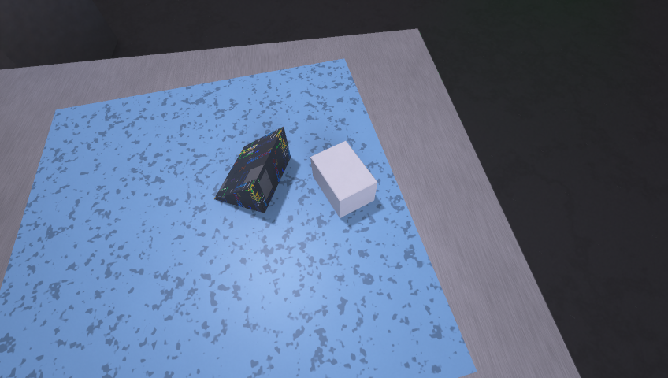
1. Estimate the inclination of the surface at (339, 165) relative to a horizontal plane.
about 0 deg
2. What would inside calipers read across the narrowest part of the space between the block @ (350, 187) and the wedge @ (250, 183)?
about 0.035 m
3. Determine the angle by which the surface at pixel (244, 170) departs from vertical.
about 49 deg
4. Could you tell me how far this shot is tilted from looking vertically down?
about 31 deg
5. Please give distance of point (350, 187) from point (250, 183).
about 0.097 m
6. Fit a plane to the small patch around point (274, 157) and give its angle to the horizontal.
about 90 deg
